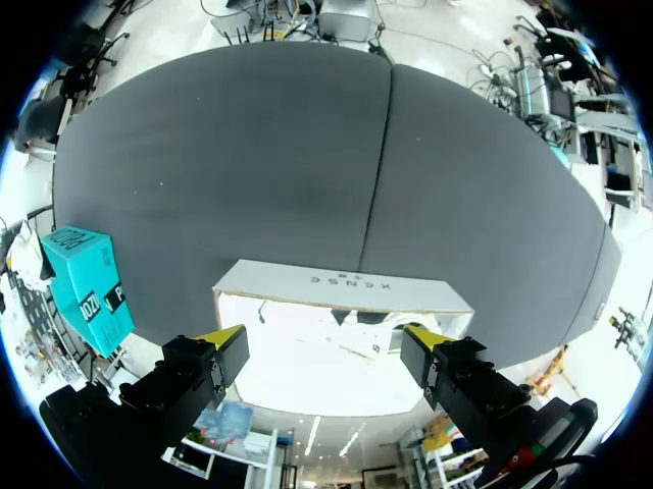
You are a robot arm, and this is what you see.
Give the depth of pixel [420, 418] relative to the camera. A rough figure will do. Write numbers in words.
One hundred eighty-two centimetres.
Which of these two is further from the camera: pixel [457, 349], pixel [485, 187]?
Pixel [485, 187].
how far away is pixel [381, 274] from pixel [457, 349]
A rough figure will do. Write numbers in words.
Twenty-nine centimetres.
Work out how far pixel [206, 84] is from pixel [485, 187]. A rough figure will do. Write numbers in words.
Fifty-three centimetres.
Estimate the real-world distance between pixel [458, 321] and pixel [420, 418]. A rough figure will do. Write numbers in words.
Two hundred sixty-three centimetres.
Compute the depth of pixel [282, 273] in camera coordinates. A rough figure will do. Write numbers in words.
Thirty-two centimetres.
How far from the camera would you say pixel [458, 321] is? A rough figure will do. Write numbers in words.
Twenty-eight centimetres.
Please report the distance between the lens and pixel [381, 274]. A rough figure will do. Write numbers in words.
Thirty-five centimetres.
